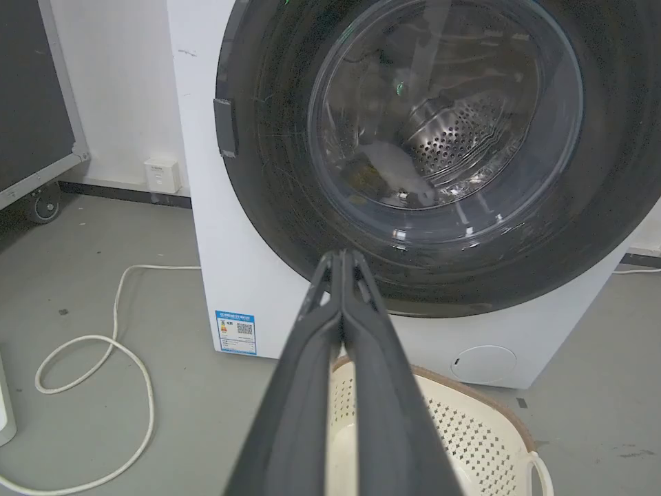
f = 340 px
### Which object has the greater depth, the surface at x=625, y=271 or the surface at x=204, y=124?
the surface at x=625, y=271

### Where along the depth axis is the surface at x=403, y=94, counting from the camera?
39.9 centimetres

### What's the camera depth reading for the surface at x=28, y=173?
88.5 centimetres

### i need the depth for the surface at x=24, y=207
98.2 centimetres

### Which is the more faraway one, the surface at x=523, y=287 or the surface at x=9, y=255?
the surface at x=9, y=255

